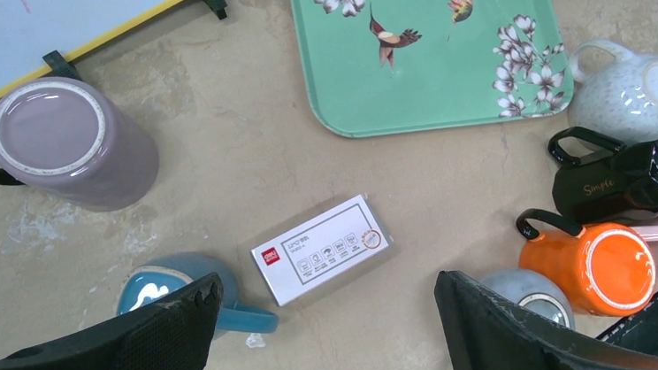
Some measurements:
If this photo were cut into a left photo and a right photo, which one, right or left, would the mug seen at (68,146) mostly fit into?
Left.

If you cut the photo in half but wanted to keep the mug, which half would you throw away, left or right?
Right.

